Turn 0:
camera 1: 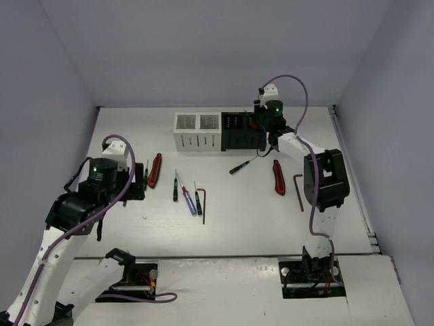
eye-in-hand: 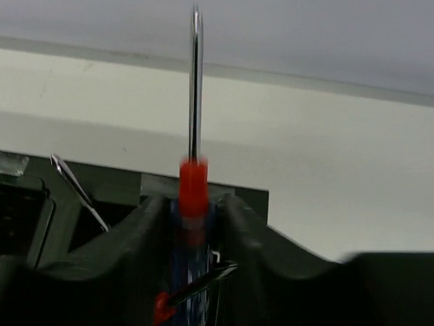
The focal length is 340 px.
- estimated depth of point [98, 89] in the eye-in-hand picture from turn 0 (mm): 322
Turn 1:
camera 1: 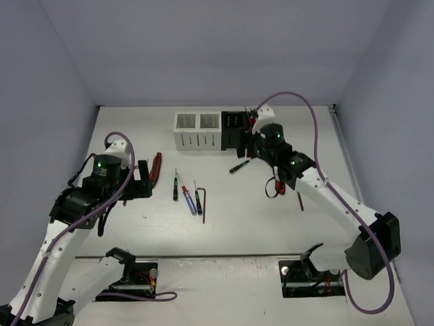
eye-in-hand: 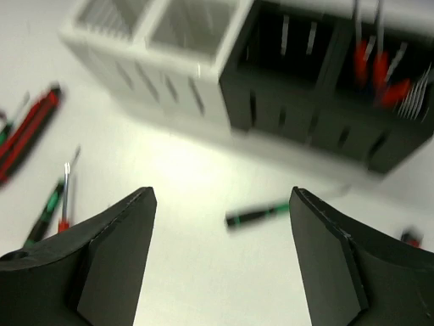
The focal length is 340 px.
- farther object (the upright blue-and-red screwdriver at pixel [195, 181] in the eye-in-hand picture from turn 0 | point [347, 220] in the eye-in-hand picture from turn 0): point [347, 220] in the eye-in-hand picture from turn 0
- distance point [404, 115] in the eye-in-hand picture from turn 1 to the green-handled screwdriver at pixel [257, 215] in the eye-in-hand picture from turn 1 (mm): 183
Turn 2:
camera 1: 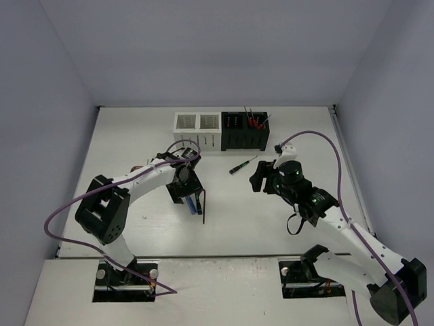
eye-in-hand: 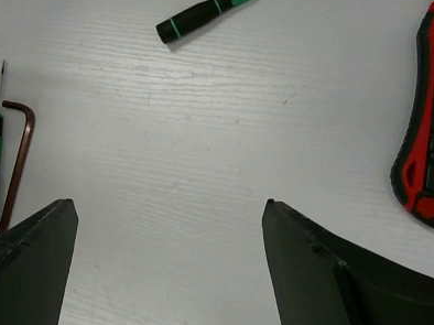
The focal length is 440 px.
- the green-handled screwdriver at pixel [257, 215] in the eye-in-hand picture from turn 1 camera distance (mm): 381
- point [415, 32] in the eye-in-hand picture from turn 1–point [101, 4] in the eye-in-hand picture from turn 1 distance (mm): 334
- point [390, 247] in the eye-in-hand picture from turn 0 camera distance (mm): 293
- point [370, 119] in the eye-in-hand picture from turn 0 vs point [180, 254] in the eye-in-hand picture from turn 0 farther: point [370, 119] in the eye-in-hand picture from turn 0
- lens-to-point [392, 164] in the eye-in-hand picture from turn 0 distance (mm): 323
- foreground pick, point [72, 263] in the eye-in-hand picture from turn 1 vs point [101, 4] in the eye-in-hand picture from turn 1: point [72, 263] in the eye-in-hand picture from turn 1
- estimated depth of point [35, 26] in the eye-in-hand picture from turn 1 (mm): 525
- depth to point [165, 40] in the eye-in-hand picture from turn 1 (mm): 366
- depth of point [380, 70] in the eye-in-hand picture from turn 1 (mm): 304
